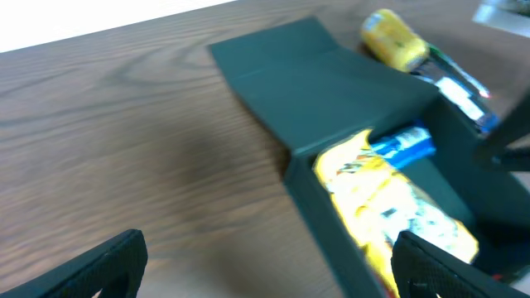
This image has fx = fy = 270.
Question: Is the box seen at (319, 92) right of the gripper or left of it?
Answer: right

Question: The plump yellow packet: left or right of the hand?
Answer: right

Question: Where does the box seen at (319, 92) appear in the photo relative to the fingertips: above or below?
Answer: above

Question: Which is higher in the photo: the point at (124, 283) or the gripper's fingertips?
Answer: the gripper's fingertips

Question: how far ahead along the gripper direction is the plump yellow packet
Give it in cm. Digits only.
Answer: 13.0

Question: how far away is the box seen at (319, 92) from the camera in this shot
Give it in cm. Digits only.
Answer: 33.3

